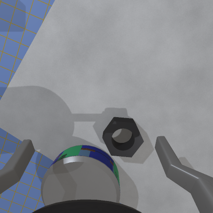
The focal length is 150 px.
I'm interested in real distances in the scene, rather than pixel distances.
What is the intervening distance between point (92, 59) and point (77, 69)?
0.80 inches

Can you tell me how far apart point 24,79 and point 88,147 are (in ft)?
0.35

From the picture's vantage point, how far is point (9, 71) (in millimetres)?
171

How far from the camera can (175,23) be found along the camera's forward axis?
0.16 meters

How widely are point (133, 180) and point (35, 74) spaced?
0.573ft

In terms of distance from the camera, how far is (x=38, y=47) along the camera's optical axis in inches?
6.51

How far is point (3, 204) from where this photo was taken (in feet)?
0.66

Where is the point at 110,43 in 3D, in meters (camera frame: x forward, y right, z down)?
(0.162, 0.005, -0.069)

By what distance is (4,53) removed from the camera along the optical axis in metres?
0.17

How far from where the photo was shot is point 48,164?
0.19 metres

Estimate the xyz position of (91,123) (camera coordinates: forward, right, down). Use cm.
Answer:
(17.7, -1.8, 2.0)

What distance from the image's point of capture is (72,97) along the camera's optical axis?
173 mm

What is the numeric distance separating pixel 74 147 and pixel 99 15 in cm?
14.8

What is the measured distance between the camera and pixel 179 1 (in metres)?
0.15

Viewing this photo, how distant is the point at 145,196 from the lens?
19.1cm

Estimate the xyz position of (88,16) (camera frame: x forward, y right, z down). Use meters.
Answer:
(0.159, -0.019, -0.096)
